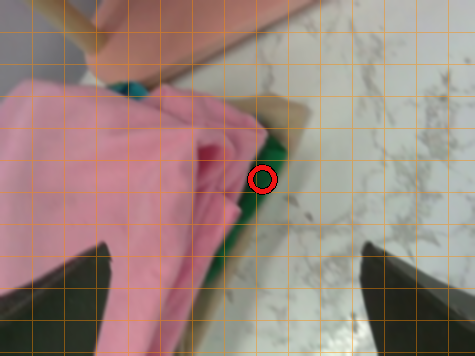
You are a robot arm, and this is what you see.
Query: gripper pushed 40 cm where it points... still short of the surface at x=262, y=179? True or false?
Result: false
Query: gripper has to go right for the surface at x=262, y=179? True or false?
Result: true
